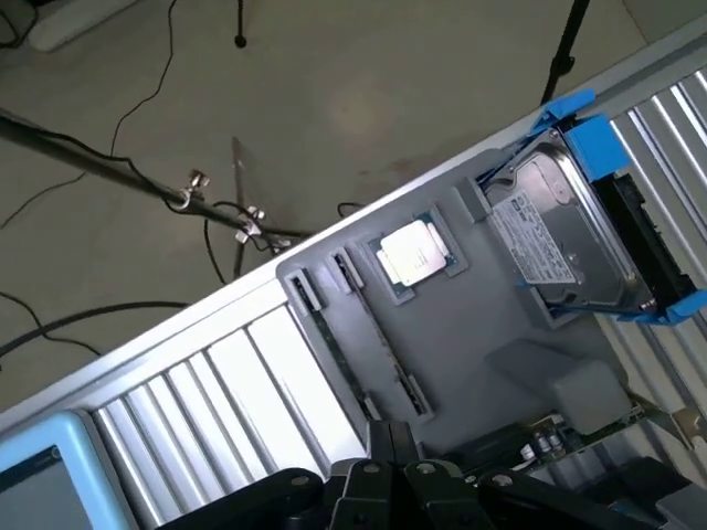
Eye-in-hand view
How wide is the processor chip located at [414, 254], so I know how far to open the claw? About 5.1 cm
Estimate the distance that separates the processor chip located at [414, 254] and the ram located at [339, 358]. About 9.8 cm
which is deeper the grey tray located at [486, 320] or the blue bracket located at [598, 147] The grey tray
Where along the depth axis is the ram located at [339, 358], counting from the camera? About 33.2 cm
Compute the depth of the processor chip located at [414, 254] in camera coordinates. About 33.5 cm
